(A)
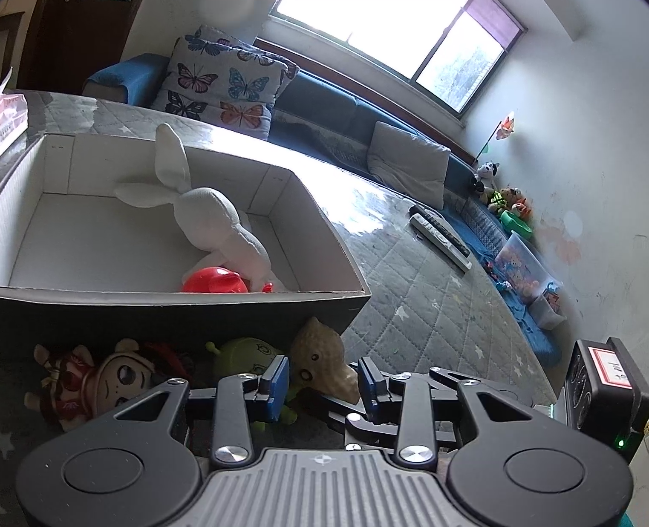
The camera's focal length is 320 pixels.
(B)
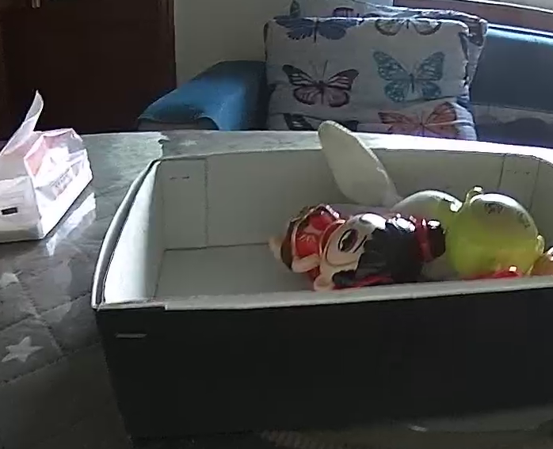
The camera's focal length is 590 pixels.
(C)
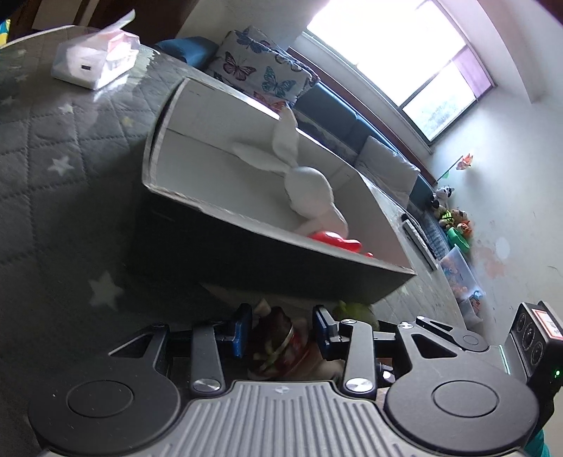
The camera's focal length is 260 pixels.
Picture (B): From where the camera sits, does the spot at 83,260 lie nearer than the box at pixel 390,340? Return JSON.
{"result": false}
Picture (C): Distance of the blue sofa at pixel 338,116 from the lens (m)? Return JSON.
{"result_m": 1.7}
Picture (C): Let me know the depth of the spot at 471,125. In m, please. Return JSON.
{"result_m": 2.2}
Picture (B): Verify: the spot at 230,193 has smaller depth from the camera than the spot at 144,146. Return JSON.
{"result": true}
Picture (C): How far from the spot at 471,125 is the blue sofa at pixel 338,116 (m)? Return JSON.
{"result_m": 1.9}
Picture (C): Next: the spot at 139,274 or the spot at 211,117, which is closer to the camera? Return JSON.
{"result": "spot at 139,274"}
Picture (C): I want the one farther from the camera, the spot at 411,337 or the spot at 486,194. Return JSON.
{"result": "spot at 486,194"}
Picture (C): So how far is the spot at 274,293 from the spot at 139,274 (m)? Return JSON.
{"result_m": 0.1}
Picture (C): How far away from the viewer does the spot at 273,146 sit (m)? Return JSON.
{"result_m": 0.3}
